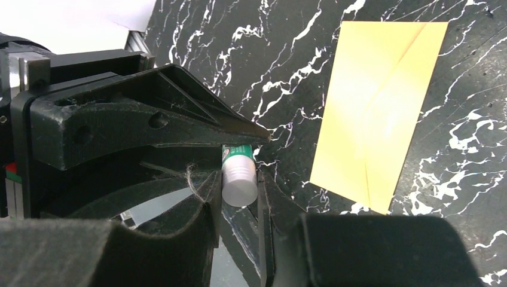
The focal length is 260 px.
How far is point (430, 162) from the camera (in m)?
0.284
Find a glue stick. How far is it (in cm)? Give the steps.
Pixel: (238, 164)
Edges: (239, 146), (239, 206)
Size in the image = 206 - 146 = 60 px
Physical size ≈ 3.6 cm
Distance from the camera = focal length * physical size / size in the image = 260 * 3.6 / 60 = 15.6 cm
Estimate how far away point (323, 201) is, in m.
0.378
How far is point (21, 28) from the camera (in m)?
0.508
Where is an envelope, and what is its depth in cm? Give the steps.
Pixel: (386, 55)
Edges: (340, 195), (395, 22)
Size in the image = sqrt((395 - 340)^2 + (195 - 22)^2) = 182 px
Physical size ≈ 21.9 cm
Distance from the camera = focal length * physical size / size in the image = 260 * 21.9 / 182 = 31.3 cm
